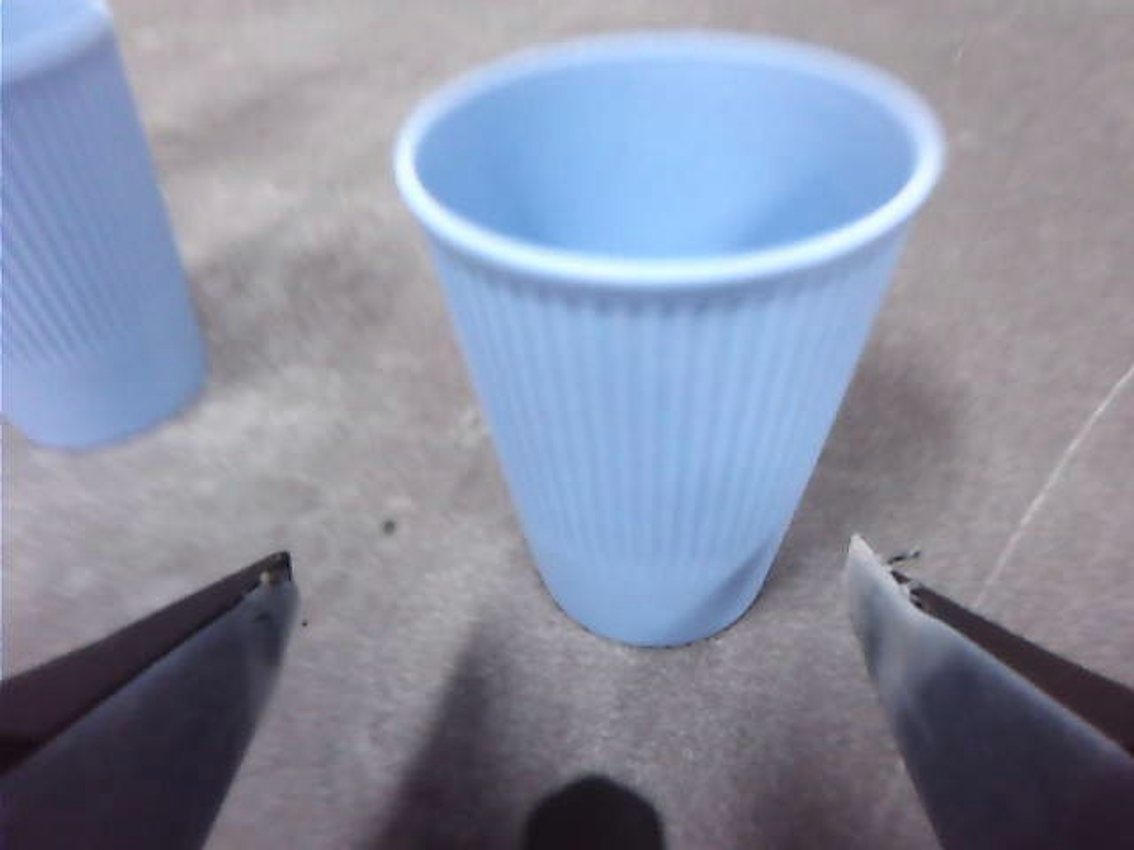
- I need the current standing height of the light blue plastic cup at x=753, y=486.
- 0.106 m
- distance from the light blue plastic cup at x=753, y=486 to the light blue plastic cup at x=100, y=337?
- 0.174 m
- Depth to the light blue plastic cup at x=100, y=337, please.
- 0.209 m
